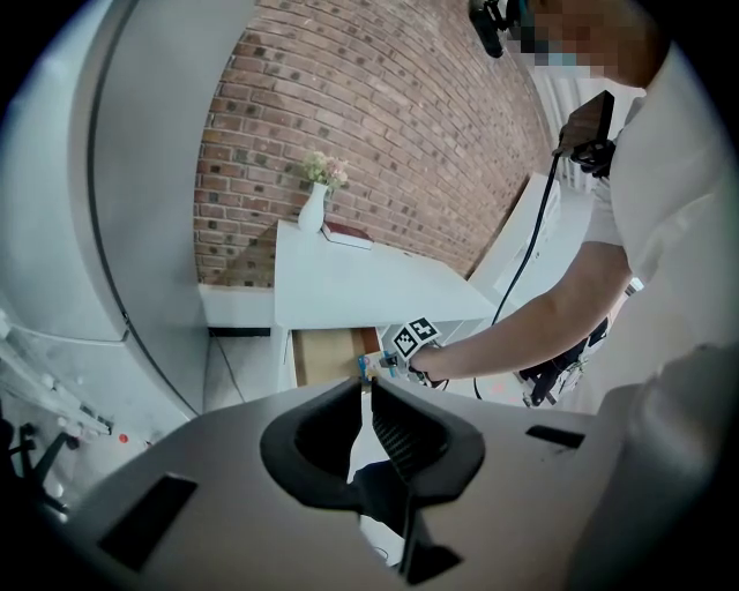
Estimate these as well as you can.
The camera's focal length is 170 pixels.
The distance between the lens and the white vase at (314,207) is 0.686 meters.
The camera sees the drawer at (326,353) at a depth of 0.581 meters.
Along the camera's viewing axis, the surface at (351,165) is 0.725 meters out.
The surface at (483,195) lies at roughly 1.223 meters from the camera.
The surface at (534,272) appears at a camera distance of 2.185 meters.
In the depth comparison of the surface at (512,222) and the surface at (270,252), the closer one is the surface at (270,252).
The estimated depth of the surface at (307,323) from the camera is 0.348 meters.
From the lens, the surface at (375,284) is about 0.624 meters away.
